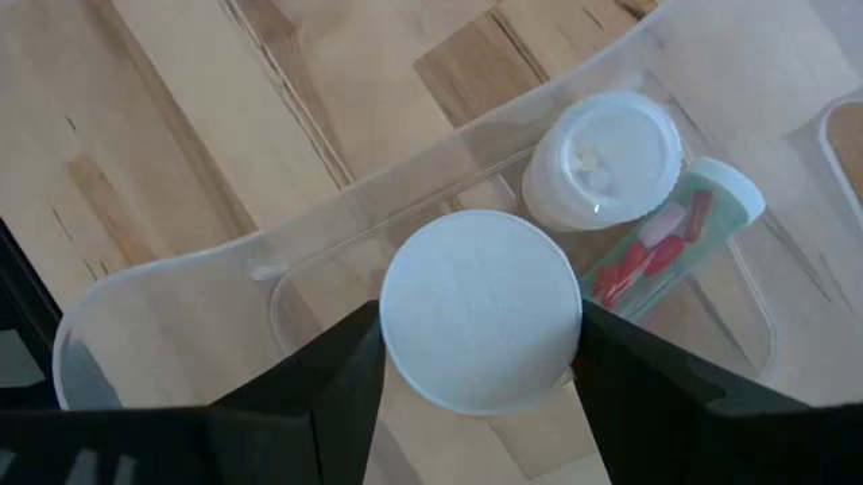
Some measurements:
Which side of centre would the white lid located at x=606, y=160 appear on in a copy of this photo wrongly mirrored left-to-right once, left or right?
Answer: left
Ranking the objects by how close they appear to the image's bottom edge, closest first, does the white lid located at x=606, y=160 rank above the white-capped bottle located at x=482, y=328?
Answer: no
